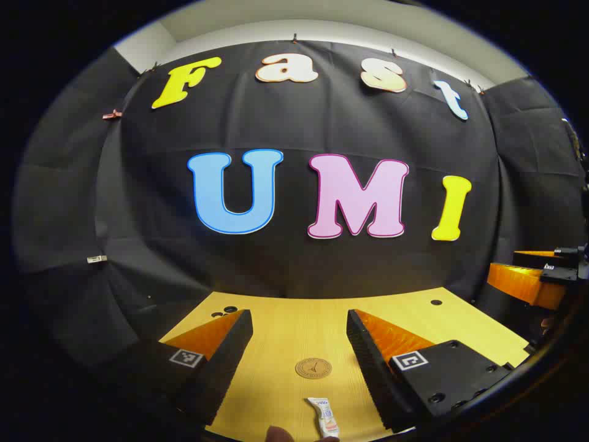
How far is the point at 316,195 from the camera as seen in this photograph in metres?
0.62

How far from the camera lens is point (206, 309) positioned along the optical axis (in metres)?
0.61

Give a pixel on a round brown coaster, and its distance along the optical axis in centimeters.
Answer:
(313, 368), 35.4 centimeters

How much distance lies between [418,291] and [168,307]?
1.11 m

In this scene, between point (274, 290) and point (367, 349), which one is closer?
point (367, 349)

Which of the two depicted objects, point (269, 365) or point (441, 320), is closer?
point (269, 365)

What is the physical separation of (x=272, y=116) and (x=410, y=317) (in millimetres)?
932

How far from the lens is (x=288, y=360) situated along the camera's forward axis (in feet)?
1.26

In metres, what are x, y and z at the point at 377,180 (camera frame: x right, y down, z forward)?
(0.277, -0.155, 0.604)

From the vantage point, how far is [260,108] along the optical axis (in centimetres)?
56.8

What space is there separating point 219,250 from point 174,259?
20.9cm

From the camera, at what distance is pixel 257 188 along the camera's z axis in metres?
0.61

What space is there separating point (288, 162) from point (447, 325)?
0.86m

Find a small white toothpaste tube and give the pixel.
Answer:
(325, 418)

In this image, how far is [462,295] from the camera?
2.127 feet

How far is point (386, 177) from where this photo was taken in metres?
0.60

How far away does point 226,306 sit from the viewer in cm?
65.0

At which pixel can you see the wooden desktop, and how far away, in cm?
(279, 331), 51.8 cm

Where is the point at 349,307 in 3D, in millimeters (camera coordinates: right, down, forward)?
(205, 372, 655)

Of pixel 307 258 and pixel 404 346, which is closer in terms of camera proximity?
pixel 404 346
